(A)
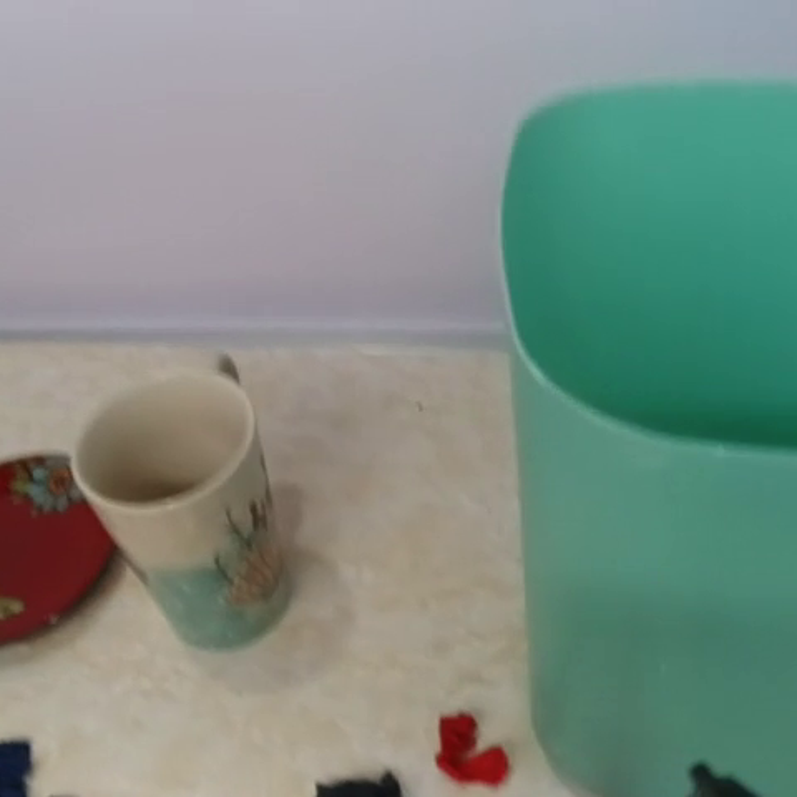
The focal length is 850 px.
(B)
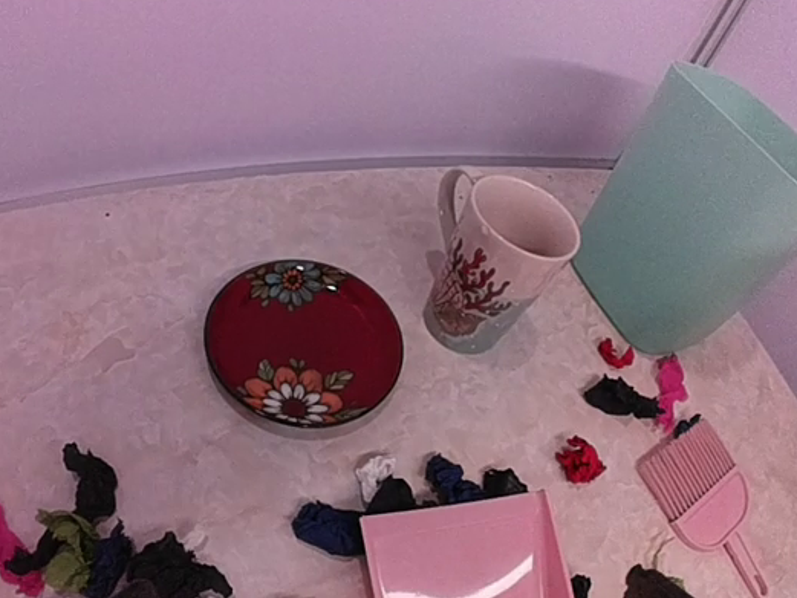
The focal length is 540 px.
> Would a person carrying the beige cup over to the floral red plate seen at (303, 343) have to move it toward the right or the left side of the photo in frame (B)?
left
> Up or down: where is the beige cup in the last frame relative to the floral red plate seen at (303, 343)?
up
